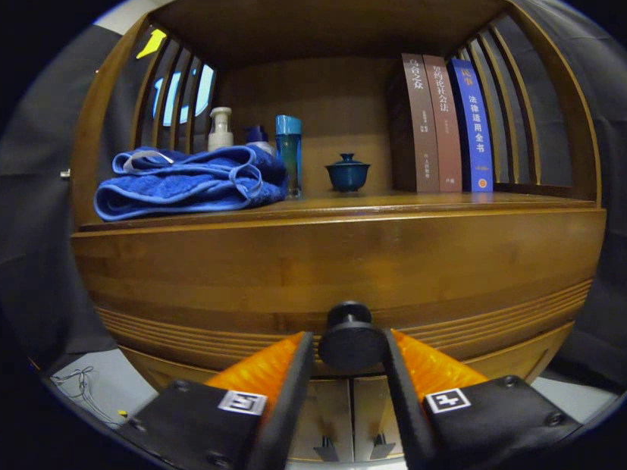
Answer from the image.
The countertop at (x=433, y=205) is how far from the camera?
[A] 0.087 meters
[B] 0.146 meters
B
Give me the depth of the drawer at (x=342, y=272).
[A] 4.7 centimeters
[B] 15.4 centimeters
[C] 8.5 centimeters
B
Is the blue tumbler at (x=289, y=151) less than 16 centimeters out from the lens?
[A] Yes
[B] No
B
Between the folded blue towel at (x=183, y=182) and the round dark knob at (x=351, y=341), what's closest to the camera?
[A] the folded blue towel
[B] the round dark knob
B
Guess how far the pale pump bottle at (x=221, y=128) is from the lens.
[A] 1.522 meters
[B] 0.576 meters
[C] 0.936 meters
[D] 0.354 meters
D
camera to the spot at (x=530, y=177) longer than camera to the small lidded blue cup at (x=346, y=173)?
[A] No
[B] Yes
A
